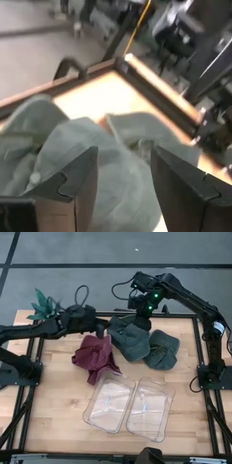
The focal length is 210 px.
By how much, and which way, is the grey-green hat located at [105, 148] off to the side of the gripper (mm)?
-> 4 mm left.
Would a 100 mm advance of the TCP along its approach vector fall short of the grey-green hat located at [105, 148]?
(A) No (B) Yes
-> B
